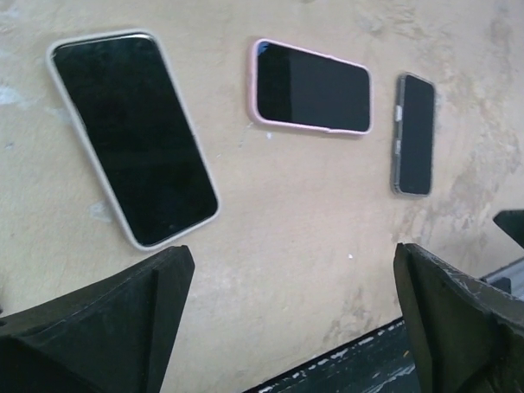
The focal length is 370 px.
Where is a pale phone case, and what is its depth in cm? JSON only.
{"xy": [146, 33], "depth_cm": 26.7}
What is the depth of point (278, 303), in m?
0.356
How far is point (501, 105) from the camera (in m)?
0.635
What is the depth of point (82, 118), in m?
0.241
